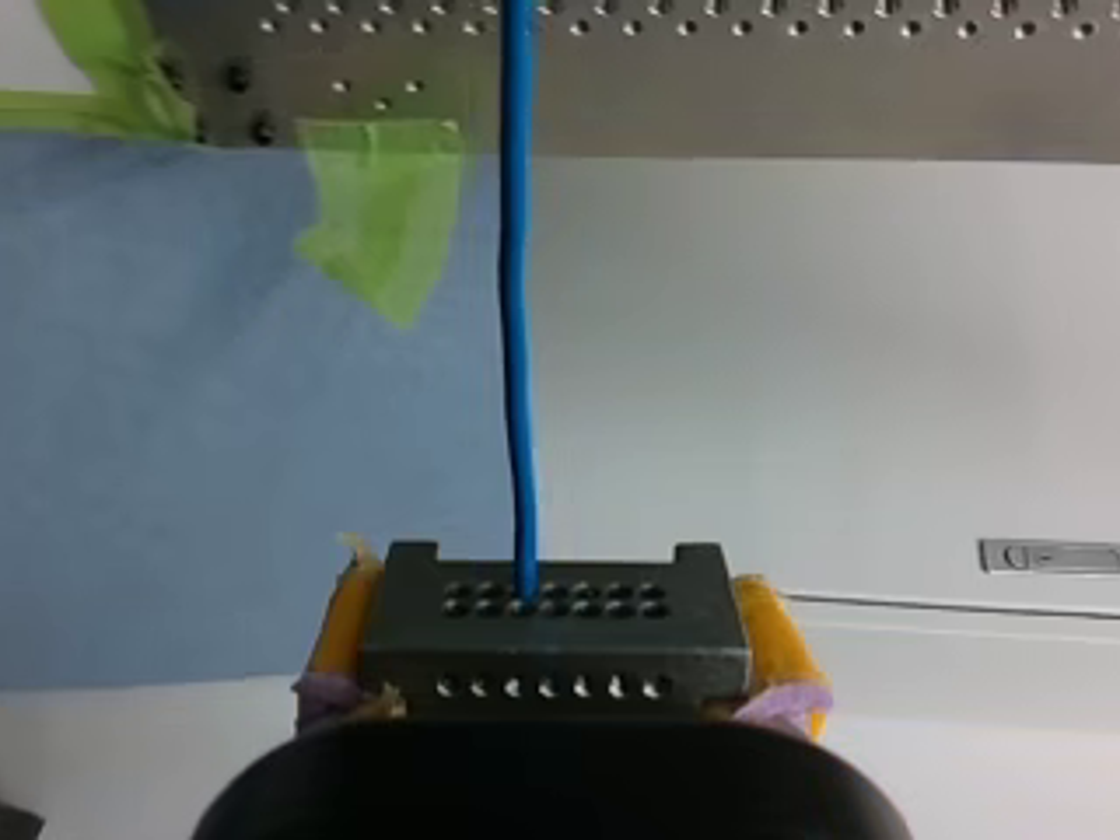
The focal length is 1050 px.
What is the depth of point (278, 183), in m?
0.522
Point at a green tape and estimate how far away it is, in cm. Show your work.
Pixel: (386, 166)
Edges: (375, 308), (380, 123)
Apparent span = √((380 − 375)² + (308 − 123)²) = 185 px
Physical span ≈ 7.9 cm
Distance from the camera = focal length × physical span ÷ apparent span = 1050 × 7.9 ÷ 185 = 44.8 cm
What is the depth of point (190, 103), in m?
0.439
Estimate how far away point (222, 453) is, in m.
0.674
